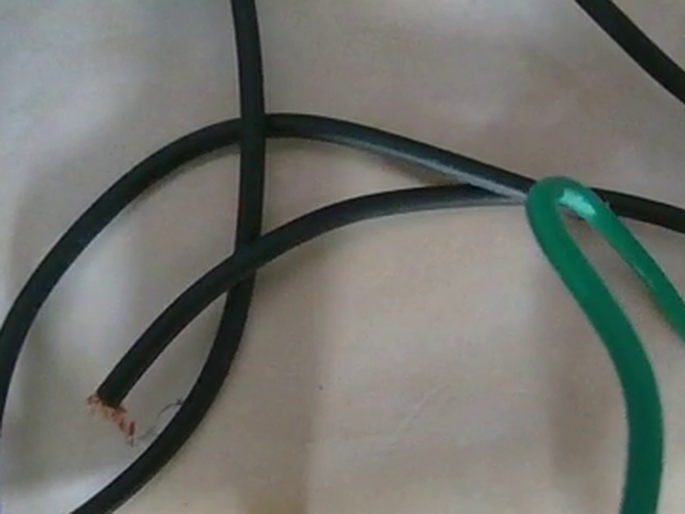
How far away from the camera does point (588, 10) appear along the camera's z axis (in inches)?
4.08

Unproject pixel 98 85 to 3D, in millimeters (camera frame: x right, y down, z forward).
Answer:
(-33, -23, 106)

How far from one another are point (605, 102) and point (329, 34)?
4.0 cm

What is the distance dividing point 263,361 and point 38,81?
0.049m

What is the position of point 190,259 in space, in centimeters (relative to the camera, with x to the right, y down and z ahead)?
(-2.0, 0.1, 10.2)

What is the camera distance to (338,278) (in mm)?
101

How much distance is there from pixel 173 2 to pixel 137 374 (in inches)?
2.03

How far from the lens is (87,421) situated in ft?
0.326

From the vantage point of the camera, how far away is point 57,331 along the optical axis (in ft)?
0.332

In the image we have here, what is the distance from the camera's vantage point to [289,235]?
9.9 cm

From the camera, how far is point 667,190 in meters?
0.102

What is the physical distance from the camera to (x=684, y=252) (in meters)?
0.101

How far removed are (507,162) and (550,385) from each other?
0.032 meters

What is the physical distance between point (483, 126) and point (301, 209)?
2.8cm

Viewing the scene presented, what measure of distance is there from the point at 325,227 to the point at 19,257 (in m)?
0.041

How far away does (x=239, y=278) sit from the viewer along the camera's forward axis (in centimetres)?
9.9

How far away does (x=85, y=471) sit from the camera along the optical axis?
98 millimetres

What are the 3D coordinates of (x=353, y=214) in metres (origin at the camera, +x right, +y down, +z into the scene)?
(0.002, -0.006, 0.100)
